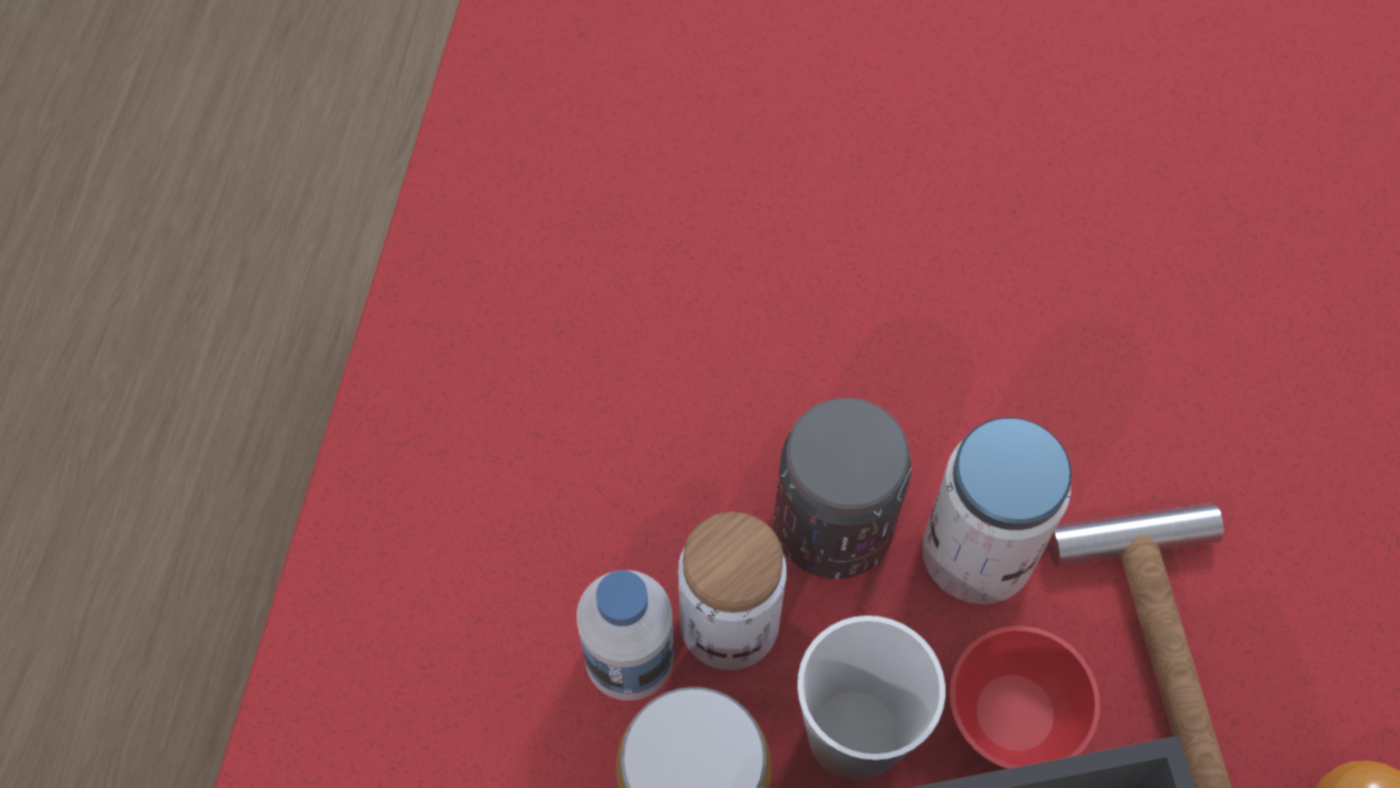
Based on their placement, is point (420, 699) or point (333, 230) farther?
point (333, 230)

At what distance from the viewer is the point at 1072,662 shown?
1.00 meters

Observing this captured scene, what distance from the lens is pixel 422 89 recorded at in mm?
2174

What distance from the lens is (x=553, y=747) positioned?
100.5 centimetres

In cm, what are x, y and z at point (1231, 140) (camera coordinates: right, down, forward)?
(40.4, -19.3, 121.3)

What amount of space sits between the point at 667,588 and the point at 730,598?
0.14m

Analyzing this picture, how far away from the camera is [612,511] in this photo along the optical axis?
107.7cm

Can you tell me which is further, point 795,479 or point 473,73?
point 473,73

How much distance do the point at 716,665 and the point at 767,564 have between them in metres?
0.12

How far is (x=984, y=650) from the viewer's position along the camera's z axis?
1009 mm

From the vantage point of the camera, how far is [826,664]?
0.96 meters

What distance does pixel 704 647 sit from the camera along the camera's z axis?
0.99 meters

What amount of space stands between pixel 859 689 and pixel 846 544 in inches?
3.80

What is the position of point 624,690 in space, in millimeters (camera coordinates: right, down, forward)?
(-47, 185, 998)

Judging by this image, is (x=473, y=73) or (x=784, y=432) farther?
(x=473, y=73)

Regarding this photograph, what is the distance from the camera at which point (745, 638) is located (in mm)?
967

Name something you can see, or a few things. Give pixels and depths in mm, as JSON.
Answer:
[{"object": "bowl", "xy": [1023, 697], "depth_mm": 1015}, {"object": "bottle", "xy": [626, 634], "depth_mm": 934}]

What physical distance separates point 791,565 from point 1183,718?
0.865 feet
